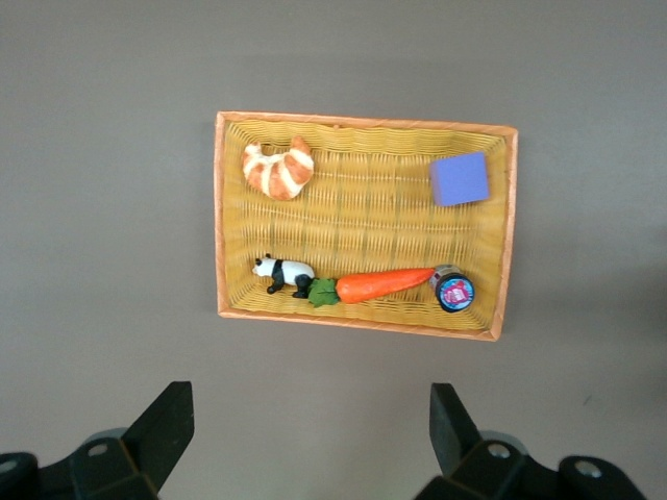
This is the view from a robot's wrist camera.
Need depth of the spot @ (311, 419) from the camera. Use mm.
~647 mm
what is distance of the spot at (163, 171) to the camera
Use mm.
~616 mm
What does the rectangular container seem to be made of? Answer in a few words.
Woven wicker or similar
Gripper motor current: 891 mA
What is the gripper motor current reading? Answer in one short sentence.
The gripper motor current is 891 mA.
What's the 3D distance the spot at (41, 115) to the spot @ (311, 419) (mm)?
~636 mm
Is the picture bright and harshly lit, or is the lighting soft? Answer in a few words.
Soft, slightly dim lighting
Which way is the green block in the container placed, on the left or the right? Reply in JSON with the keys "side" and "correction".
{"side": "right", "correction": "The block is blue-purple, not green."}
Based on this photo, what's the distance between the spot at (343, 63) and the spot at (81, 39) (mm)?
~395 mm
